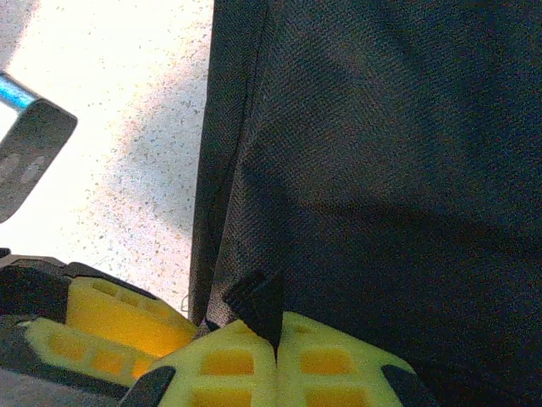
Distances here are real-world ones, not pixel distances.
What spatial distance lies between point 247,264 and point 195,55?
0.201 meters

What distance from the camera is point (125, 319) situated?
129mm

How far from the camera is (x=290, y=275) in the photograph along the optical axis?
0.118m

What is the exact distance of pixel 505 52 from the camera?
0.376 ft

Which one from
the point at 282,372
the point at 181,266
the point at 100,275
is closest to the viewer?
the point at 282,372

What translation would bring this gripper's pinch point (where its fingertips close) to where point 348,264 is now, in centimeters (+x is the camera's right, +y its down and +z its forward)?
(2.6, -1.4, 2.5)

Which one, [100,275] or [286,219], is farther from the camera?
[100,275]

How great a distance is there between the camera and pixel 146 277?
24.6 cm

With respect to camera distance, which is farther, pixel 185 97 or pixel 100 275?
pixel 185 97

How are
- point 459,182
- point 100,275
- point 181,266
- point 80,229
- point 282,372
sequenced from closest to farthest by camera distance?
1. point 282,372
2. point 459,182
3. point 100,275
4. point 181,266
5. point 80,229

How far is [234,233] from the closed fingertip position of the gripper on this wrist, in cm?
3.7

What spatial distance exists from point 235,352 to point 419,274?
0.075m

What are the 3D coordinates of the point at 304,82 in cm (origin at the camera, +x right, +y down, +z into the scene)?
(1.1, -4.1, 11.0)

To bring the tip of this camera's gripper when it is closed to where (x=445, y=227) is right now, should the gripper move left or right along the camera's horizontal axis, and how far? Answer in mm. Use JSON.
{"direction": "right", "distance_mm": 57}

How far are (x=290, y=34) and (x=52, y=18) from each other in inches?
12.35

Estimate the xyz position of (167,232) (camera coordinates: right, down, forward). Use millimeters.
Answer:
(-78, 19, 245)

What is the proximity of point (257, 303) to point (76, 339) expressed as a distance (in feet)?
0.195

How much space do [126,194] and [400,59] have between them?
0.221 metres

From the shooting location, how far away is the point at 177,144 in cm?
25.1

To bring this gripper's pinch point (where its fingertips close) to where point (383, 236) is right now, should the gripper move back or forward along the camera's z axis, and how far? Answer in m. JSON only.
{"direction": "forward", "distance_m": 0.023}

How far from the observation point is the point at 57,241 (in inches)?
10.90

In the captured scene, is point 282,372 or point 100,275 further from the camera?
point 100,275

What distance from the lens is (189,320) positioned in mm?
146

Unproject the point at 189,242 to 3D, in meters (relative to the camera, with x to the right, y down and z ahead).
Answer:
(-0.060, 0.025, 0.239)

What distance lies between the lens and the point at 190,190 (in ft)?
0.796

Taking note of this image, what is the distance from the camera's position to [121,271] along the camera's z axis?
0.832 feet

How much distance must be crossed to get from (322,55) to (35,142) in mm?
94
